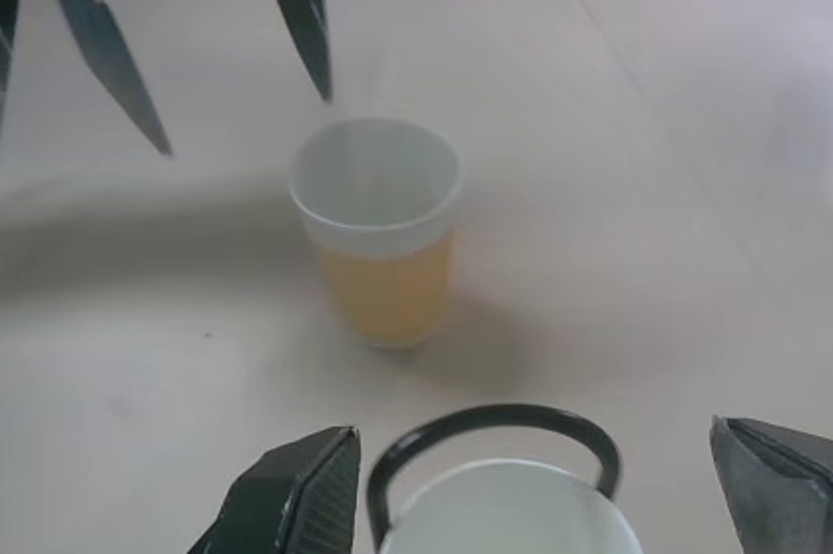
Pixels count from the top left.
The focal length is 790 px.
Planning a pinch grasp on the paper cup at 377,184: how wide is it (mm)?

~60 millimeters.

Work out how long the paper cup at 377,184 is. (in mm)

~95 millimeters.

